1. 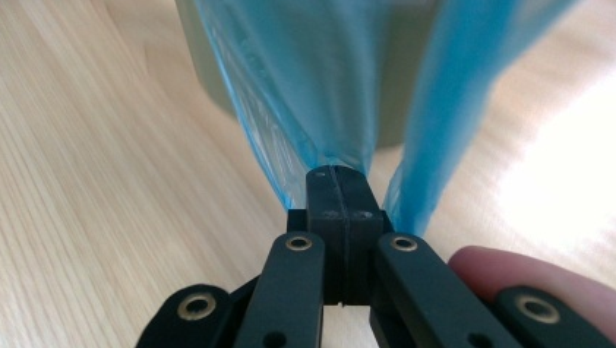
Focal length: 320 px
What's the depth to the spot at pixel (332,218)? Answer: 3 inches
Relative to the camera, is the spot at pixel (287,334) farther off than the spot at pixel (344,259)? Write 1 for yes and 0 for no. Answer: 0
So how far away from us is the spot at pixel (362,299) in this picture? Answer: 3 inches
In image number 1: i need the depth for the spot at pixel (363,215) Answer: 3 inches
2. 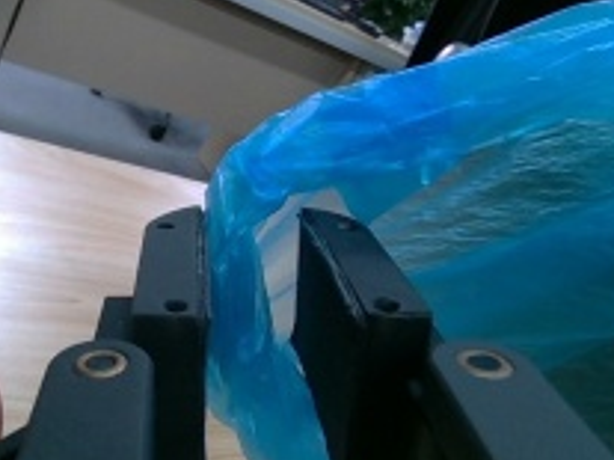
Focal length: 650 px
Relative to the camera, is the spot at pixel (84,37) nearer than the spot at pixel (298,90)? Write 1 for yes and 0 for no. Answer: 1
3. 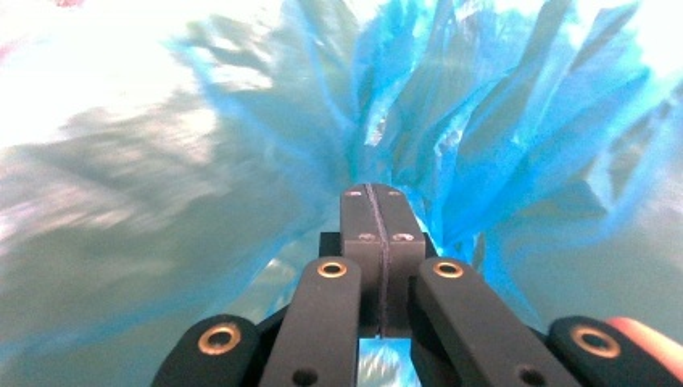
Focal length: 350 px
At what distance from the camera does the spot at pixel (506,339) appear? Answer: 2 inches
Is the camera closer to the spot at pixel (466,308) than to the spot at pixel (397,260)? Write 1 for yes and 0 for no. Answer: 1
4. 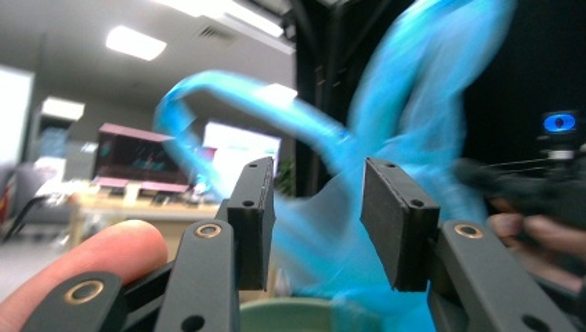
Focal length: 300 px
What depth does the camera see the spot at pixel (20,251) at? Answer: 109 inches
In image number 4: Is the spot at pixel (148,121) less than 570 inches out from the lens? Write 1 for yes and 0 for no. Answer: 1
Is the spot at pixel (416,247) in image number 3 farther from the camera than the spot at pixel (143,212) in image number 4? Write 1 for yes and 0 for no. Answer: 0
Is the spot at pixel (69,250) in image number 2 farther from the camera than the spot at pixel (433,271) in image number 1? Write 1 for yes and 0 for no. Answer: 1
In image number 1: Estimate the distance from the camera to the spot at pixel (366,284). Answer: 3 inches
